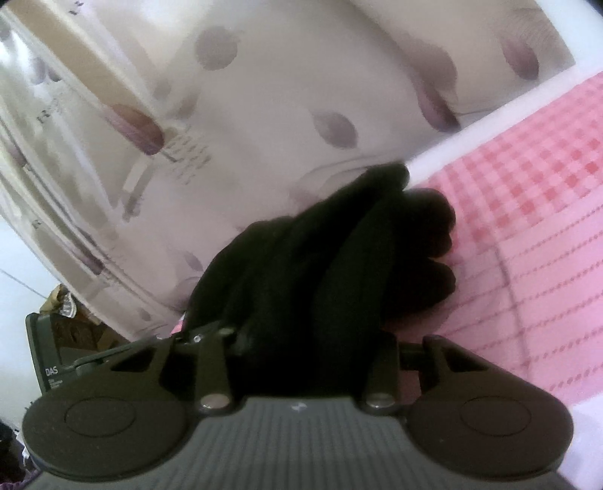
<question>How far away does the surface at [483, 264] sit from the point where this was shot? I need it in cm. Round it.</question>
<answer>17 centimetres</answer>
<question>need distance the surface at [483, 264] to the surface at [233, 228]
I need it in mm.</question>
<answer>494 millimetres</answer>
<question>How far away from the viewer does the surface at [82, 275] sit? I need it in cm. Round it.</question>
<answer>93 centimetres</answer>
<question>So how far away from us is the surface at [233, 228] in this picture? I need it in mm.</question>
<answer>582 millimetres</answer>
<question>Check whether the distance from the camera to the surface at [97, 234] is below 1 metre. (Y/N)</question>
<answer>Y</answer>
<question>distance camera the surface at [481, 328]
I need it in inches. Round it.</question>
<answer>6 inches</answer>
